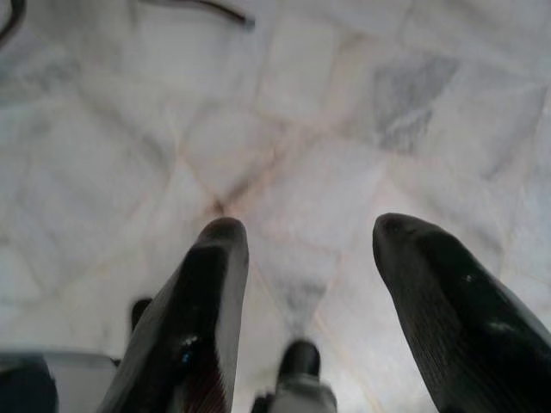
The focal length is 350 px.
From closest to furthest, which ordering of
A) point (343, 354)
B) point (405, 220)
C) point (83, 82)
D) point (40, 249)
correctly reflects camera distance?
point (405, 220) < point (343, 354) < point (40, 249) < point (83, 82)

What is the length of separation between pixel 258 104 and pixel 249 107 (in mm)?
21

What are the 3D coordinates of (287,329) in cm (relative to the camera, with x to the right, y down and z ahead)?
(2.2, 22.0, 61.6)

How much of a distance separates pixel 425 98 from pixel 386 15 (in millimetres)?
235

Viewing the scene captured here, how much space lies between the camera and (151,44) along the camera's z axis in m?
0.823

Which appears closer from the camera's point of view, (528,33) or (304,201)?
(304,201)

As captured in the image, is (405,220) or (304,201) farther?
(304,201)

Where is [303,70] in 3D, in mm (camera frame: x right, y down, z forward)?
(61, -292, 755)

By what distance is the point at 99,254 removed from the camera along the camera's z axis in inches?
26.73

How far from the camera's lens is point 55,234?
71.1 centimetres

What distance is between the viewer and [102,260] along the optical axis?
67.4 cm

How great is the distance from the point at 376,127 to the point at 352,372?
45.7cm

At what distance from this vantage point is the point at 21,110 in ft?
2.693

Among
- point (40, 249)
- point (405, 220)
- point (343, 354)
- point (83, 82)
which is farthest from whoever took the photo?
point (83, 82)

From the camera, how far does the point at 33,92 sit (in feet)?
2.709

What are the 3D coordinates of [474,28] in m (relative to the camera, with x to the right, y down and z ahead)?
(0.452, -0.400, 0.782)

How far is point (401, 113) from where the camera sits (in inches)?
27.66

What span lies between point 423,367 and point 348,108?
0.681 meters

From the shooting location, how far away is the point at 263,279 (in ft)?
2.104

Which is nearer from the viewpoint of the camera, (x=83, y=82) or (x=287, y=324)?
(x=287, y=324)

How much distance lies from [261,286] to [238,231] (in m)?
0.553

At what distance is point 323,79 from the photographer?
2.434ft

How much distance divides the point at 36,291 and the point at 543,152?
39.99 inches
